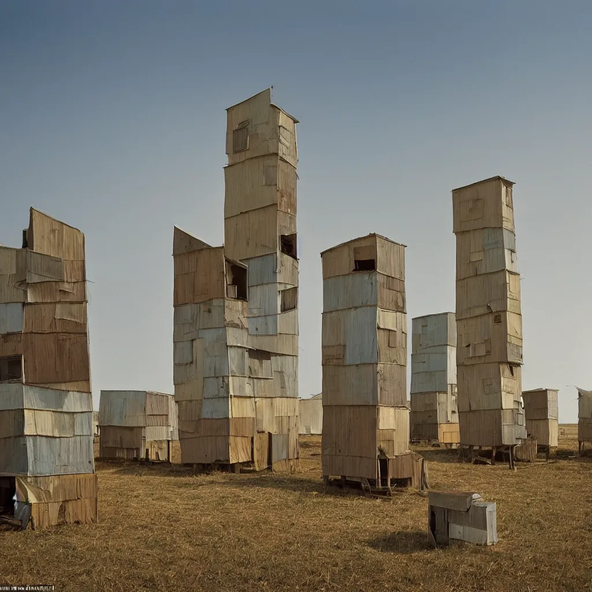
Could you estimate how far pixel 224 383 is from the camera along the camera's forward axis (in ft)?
102

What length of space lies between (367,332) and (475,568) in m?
11.7

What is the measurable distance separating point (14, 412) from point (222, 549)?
20.9ft

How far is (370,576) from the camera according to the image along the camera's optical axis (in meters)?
14.0

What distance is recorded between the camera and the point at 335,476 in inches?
1083

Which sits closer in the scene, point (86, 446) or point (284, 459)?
point (86, 446)

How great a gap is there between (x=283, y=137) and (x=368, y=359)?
1426cm

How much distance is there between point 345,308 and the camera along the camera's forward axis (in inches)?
1016

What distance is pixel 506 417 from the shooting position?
1348 inches

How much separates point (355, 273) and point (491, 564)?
1292cm

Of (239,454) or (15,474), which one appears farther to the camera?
(239,454)

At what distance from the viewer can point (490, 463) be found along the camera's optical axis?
34062mm

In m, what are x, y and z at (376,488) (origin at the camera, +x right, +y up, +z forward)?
(2.70, -6.46, 24.19)

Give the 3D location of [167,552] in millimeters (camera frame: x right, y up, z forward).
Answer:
(-2795, -5570, 15672)

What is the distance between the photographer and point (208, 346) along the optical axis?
103 feet

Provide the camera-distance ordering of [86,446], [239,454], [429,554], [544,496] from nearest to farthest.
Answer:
[429,554] < [86,446] < [544,496] < [239,454]

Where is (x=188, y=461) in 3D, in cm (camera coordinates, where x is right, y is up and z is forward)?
(-472, -725, 3159)

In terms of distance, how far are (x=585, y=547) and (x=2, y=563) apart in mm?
12436

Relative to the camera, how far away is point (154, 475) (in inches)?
1196

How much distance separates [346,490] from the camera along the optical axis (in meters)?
24.8

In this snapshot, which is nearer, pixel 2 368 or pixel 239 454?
pixel 2 368

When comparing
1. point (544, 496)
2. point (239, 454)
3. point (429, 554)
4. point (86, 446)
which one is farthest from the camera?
point (239, 454)

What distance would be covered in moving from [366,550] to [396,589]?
2.66 m
